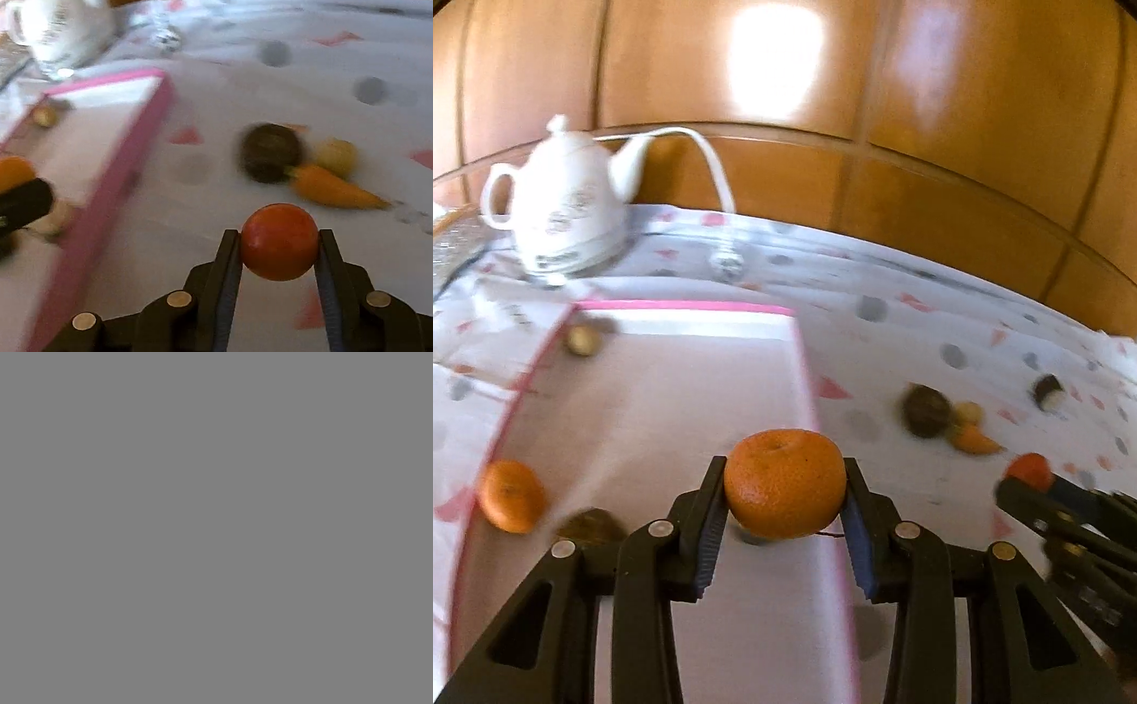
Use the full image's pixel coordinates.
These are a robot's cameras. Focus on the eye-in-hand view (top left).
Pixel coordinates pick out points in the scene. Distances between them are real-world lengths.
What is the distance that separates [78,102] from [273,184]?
25.3 centimetres

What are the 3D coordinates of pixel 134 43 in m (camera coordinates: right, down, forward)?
(-0.129, -0.193, 0.436)

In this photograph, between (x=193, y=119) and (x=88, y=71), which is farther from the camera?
(x=88, y=71)

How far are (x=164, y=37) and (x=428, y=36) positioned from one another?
311 mm

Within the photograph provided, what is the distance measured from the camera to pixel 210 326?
0.242 ft

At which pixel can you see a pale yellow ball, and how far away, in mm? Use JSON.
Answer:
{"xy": [336, 156], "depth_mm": 181}

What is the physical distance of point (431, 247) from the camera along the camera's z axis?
5.56 inches

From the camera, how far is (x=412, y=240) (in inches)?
5.84

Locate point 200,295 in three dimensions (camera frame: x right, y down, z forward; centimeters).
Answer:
(-0.5, 3.3, 8.5)

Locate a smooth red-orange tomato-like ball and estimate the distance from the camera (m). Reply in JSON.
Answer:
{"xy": [280, 241], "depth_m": 0.102}

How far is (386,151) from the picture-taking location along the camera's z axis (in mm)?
193

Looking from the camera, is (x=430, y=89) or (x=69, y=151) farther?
(x=69, y=151)

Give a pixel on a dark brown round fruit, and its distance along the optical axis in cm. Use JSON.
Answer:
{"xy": [272, 151], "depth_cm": 19.5}

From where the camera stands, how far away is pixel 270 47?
0.280 m

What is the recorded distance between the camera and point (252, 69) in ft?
0.944

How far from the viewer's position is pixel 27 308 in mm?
179

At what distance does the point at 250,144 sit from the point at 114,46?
0.365m

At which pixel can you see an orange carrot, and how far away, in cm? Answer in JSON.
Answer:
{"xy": [334, 189], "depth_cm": 17.2}

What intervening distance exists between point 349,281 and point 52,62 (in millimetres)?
498

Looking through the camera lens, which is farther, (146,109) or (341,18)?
(341,18)

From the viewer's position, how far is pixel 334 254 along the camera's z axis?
9.5cm
